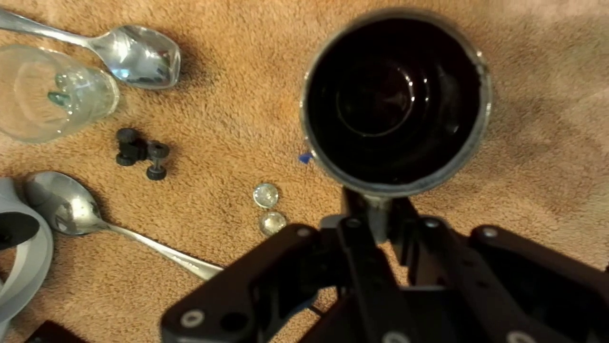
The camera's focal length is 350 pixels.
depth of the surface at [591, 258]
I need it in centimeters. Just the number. 27.7
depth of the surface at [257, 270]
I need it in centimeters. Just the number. 10.0
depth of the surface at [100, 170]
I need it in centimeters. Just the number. 25.4
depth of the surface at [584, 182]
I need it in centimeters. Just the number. 26.1
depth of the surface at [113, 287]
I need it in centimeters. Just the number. 27.6
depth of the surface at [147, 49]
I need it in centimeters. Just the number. 21.4
